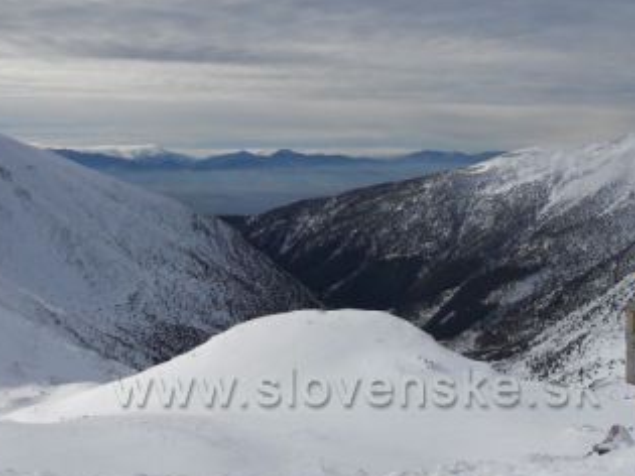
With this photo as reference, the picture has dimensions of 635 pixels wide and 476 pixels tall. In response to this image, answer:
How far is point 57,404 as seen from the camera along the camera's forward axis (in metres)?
29.6

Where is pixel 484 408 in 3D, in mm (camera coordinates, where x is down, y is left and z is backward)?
(5245, -5275, -22062)

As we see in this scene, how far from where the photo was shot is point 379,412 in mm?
21541

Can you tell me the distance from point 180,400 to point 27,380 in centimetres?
2395

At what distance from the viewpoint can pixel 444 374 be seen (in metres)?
26.4

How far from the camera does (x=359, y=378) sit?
1032 inches

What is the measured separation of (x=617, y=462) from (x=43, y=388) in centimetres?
3615

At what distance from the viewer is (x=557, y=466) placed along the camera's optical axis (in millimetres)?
10566

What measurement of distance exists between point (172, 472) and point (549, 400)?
13643 mm

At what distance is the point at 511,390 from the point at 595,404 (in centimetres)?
297

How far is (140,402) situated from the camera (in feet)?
84.4

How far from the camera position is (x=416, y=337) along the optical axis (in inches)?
1223

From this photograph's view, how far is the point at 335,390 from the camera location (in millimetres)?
24789

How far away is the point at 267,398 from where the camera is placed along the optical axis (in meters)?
23.9

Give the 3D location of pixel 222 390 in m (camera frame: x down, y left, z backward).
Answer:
(5.27, 3.27, -25.44)

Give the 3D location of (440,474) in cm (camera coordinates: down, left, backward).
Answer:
(345, -184, -1059)

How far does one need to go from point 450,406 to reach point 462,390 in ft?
6.34
